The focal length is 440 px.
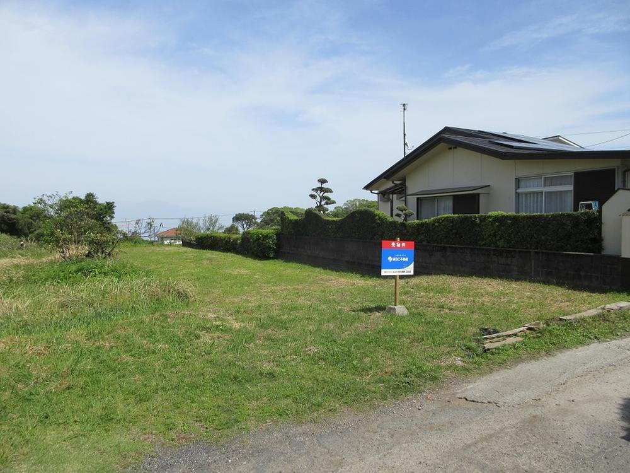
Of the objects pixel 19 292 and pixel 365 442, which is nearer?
pixel 365 442

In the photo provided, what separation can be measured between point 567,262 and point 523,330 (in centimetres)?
441

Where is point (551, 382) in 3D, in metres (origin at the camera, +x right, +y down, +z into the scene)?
(2.33, 1.44, 4.34)

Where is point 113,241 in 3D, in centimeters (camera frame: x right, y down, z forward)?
(-718, 19, 1562)

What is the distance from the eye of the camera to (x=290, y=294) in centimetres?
1029

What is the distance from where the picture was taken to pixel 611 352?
16.9 ft

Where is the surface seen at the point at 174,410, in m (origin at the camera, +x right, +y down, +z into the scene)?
(-1.24, 1.53, 3.88)

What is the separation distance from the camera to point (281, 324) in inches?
268

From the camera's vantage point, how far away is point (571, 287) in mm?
9094

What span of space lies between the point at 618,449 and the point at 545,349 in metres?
2.30

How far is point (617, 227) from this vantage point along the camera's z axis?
28.8 ft

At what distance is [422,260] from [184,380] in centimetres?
1016

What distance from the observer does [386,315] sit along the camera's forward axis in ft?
23.6

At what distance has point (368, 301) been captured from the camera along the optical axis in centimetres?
876

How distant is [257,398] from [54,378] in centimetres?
216

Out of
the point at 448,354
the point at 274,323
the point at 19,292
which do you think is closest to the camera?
the point at 448,354

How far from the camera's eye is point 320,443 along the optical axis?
3309mm

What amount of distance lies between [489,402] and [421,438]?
969 millimetres

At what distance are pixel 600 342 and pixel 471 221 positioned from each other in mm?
6621

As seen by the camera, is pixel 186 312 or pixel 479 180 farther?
pixel 479 180

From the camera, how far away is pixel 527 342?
5.49m

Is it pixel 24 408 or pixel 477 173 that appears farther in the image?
pixel 477 173

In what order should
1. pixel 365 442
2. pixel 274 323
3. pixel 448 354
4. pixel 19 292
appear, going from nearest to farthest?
pixel 365 442 → pixel 448 354 → pixel 274 323 → pixel 19 292
